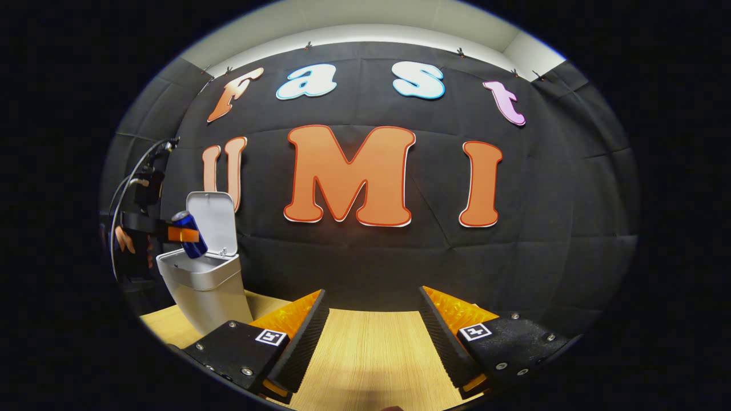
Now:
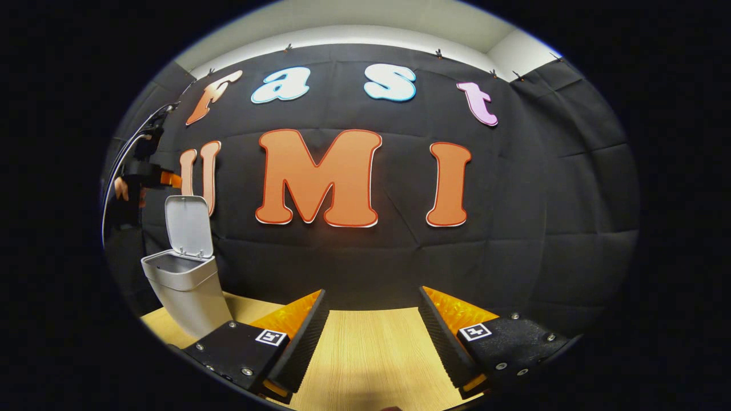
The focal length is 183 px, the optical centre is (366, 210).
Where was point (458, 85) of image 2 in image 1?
[484, 84]
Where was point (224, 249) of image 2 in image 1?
[249, 247]
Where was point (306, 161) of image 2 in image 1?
[338, 157]
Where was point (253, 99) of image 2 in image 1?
[279, 95]
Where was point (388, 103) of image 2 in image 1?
[419, 100]
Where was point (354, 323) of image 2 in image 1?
[378, 324]
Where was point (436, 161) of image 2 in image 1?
[469, 160]
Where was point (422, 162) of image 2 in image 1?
[455, 161]
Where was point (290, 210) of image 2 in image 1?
[321, 208]
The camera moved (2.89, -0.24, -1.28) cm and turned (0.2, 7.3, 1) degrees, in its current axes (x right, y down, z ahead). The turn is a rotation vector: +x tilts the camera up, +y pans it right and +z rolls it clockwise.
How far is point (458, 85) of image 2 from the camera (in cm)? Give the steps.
In image 1: (484, 84)
Lens distortion: too large to triangulate
Estimated depth ≈ 54.8 cm
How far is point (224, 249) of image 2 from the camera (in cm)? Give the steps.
In image 1: (249, 247)
Lens distortion: too large to triangulate
Estimated depth ≈ 49.2 cm
